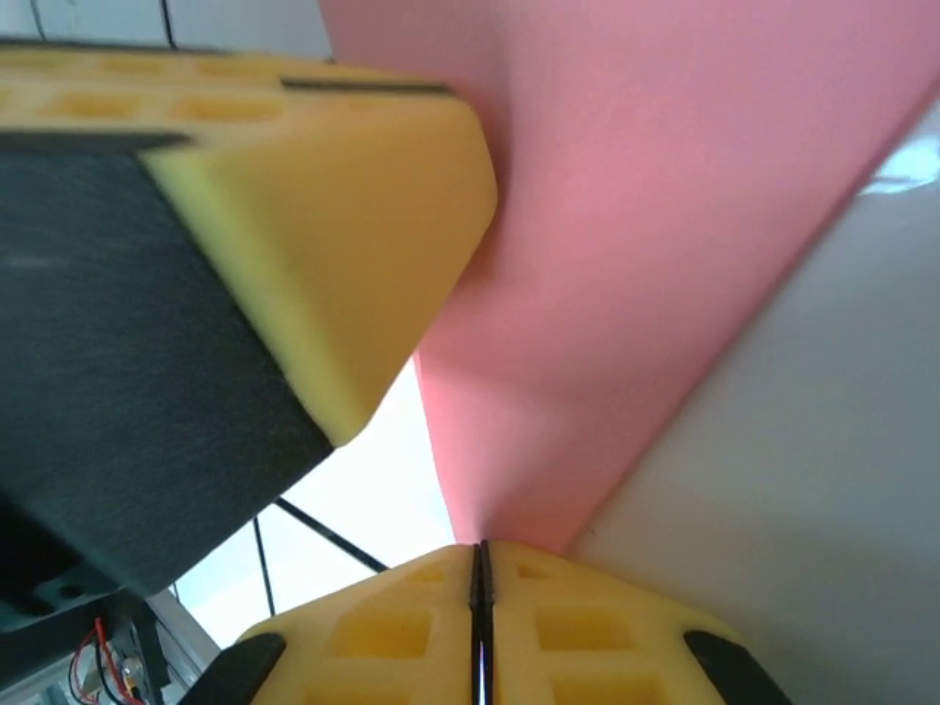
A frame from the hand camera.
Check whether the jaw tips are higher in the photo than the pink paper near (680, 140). no
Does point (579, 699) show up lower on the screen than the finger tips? yes
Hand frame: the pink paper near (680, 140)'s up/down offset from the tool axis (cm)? up by 6.6 cm
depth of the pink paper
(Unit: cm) 6.2 cm
